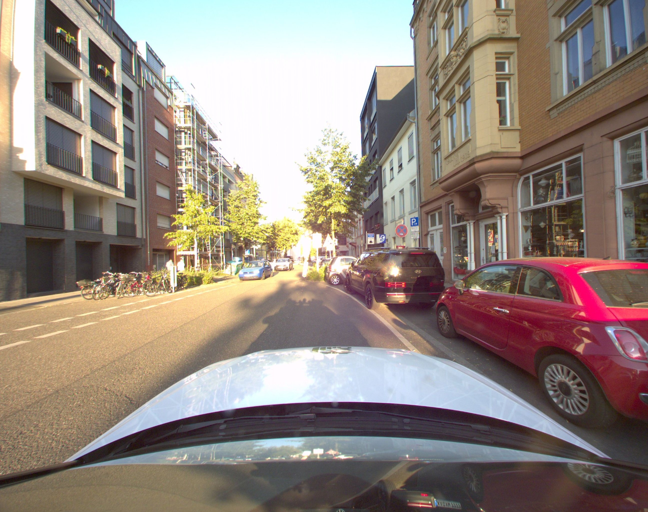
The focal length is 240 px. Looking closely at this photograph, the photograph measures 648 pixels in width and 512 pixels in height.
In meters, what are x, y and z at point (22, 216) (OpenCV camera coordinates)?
(-14.16, -1.76, 11.23)

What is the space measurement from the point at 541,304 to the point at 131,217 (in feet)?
75.9

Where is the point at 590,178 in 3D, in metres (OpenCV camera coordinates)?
(6.17, -1.78, 5.72)

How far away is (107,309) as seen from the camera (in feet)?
27.3

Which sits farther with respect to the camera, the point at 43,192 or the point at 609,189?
the point at 43,192

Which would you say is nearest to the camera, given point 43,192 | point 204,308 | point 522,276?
point 522,276

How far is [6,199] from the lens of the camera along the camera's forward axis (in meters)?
10.7

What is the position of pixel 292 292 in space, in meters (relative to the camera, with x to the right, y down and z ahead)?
(-1.55, 1.58, 10.36)

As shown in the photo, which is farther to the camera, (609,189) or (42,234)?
(42,234)

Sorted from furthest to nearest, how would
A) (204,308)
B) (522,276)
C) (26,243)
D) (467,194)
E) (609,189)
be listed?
(26,243) > (467,194) > (204,308) > (609,189) > (522,276)

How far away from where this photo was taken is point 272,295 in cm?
956

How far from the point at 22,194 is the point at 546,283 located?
18948 millimetres

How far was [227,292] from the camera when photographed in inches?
433

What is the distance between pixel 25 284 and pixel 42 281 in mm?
1430

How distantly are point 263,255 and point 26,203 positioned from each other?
168 feet

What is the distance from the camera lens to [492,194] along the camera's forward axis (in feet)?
26.2

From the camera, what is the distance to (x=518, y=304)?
9.39 feet

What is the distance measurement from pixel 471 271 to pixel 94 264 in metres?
20.6

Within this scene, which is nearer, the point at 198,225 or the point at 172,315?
the point at 172,315

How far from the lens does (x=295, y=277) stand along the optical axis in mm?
19118

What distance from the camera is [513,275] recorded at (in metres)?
3.06

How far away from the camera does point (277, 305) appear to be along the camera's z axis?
7574mm

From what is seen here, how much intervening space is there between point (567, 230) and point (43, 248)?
73.5ft
